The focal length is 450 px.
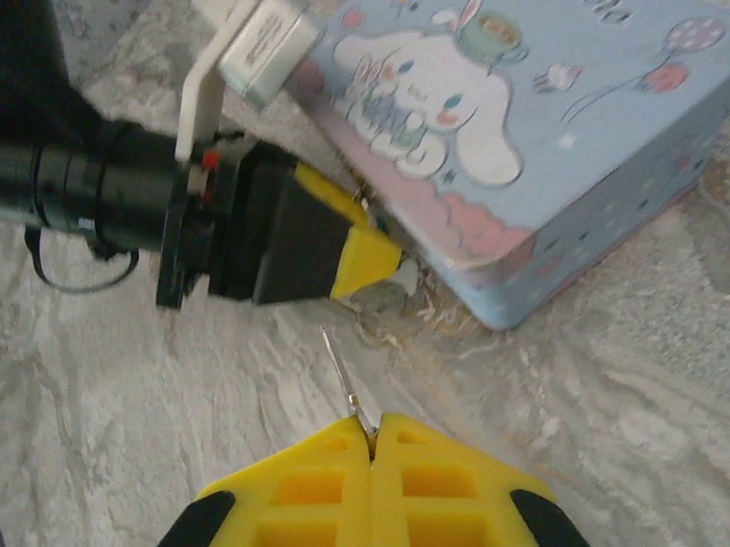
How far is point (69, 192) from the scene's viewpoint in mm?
180

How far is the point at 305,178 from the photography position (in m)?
0.22

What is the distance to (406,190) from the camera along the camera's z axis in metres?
0.17

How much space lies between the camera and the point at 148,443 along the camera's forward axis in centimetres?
27.6

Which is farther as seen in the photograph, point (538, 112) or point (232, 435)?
point (232, 435)

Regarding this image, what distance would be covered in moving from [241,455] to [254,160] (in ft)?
0.53

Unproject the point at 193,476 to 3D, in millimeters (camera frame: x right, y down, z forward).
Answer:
(-99, 116, 253)

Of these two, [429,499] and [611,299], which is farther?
[611,299]

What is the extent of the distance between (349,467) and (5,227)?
563 millimetres

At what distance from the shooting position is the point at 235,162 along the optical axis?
0.17 meters

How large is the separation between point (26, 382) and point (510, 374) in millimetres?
370

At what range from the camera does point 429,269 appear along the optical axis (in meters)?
0.24

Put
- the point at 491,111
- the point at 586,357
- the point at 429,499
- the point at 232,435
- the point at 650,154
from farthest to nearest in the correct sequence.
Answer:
the point at 232,435
the point at 586,357
the point at 491,111
the point at 650,154
the point at 429,499

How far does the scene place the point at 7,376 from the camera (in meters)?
0.36

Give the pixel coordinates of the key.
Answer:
(343, 382)

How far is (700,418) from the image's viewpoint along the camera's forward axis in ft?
0.56

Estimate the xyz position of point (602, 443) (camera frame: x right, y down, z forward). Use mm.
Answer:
(96, 69, 179)

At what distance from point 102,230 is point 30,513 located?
23.3 cm
